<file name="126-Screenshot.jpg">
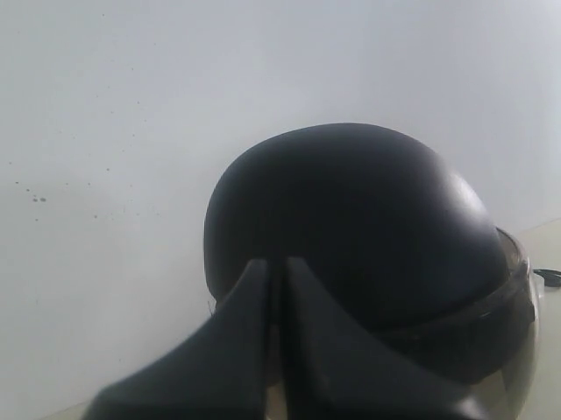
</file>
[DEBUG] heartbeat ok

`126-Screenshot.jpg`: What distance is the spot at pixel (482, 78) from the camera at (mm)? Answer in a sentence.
In camera coordinates, the spot at pixel (482, 78) has a depth of 942 mm.

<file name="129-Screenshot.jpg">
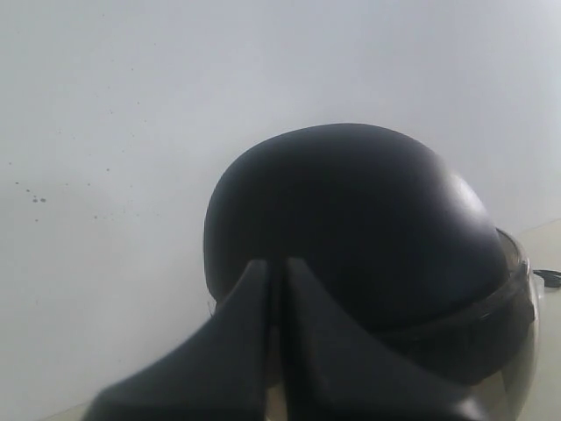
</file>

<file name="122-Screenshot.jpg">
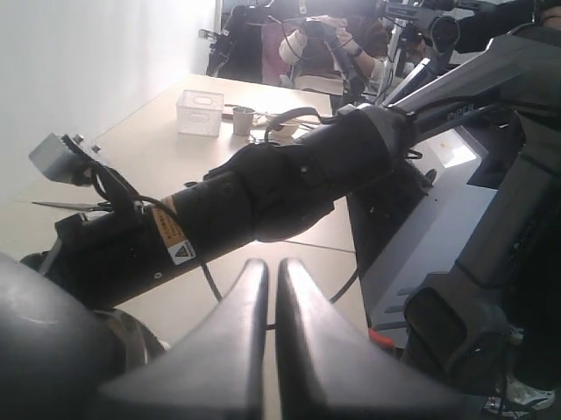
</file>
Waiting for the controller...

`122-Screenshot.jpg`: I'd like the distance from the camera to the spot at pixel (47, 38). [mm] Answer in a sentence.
The spot at pixel (47, 38) lies at roughly 821 mm from the camera.

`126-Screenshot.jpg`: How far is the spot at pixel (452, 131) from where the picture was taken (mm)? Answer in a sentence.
The camera sees the spot at pixel (452, 131) at a depth of 930 mm.

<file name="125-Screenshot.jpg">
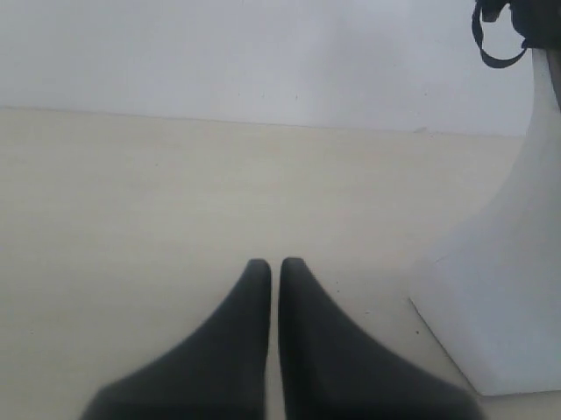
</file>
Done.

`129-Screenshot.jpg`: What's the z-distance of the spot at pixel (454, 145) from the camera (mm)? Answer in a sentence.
The camera's distance to the spot at pixel (454, 145) comes out to 942 mm.

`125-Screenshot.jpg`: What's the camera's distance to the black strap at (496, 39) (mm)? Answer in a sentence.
Measured from the camera, the black strap at (496, 39) is 591 mm away.

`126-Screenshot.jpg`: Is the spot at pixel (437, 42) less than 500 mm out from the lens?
nope

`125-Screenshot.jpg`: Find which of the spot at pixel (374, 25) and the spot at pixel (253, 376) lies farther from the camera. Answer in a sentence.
Measured from the camera, the farther of the spot at pixel (374, 25) and the spot at pixel (253, 376) is the spot at pixel (374, 25).

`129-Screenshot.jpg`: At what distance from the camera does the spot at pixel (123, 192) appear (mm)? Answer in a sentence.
The distance between the lens and the spot at pixel (123, 192) is 601 mm.

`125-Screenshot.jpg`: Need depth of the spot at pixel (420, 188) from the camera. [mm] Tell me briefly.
The spot at pixel (420, 188) sits 534 mm from the camera.

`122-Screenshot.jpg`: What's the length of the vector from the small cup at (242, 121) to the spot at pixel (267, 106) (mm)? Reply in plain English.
Straight-line distance, the small cup at (242, 121) to the spot at pixel (267, 106): 323 mm.

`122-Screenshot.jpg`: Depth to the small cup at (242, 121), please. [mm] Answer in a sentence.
Measured from the camera, the small cup at (242, 121) is 1277 mm away.

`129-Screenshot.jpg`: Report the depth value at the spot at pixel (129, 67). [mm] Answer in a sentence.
In camera coordinates, the spot at pixel (129, 67) has a depth of 576 mm.

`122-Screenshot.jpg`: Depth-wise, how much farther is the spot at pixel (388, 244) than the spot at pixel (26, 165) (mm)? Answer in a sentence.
The spot at pixel (388, 244) sits deeper in the scene than the spot at pixel (26, 165), by 446 mm.

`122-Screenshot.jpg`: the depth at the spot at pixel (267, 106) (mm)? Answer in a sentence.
The camera is separated from the spot at pixel (267, 106) by 1576 mm.

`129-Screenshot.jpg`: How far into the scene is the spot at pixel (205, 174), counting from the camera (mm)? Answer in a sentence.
The camera sees the spot at pixel (205, 174) at a depth of 656 mm.

